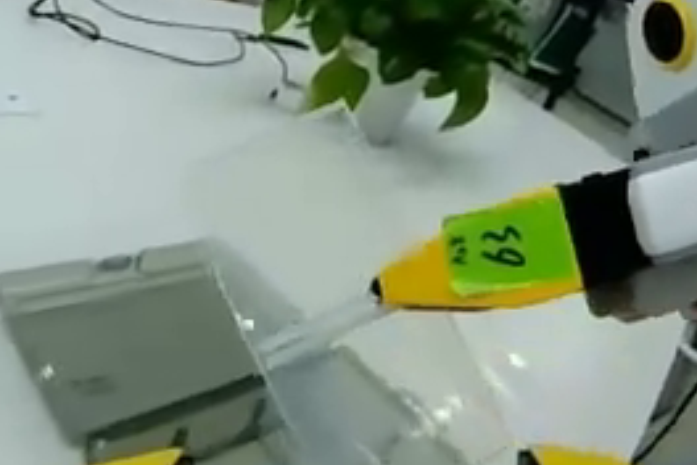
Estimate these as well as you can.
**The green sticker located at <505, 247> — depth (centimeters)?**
Approx. 12.6 centimeters

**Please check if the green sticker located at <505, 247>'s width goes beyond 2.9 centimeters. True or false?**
False

